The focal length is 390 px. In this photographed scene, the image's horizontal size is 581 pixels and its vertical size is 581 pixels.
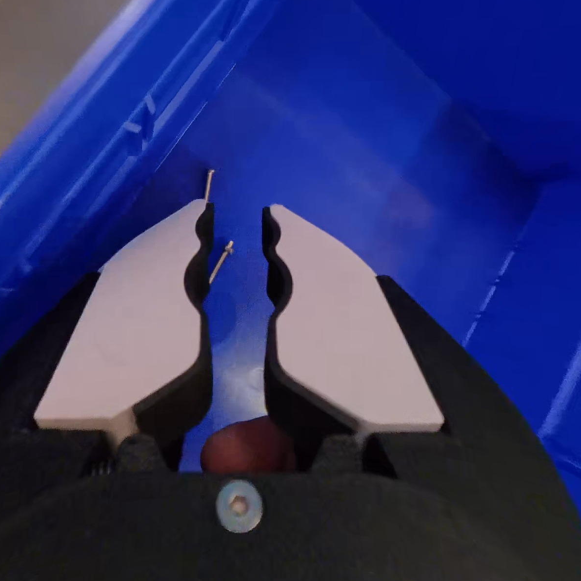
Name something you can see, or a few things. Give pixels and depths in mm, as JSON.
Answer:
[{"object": "blue bin", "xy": [430, 16], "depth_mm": 171}]

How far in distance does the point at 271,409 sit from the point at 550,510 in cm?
4.4

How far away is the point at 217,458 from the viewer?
0.383 feet

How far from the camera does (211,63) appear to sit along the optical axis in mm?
114

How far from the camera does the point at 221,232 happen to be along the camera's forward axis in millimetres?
171

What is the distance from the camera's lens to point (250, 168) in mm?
172

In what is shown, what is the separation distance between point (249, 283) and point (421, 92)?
13.5cm

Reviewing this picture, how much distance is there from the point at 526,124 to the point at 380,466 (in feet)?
0.673

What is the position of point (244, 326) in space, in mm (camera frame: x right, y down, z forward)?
(-23, 14, 182)

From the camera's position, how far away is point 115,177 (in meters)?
0.103

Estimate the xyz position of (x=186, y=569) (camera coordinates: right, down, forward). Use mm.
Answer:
(-13, 31, 49)

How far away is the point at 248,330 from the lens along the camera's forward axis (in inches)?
7.20

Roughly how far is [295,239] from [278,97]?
10.0 centimetres

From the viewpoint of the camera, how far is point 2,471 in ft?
0.186

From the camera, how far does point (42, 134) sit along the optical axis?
2.16 inches
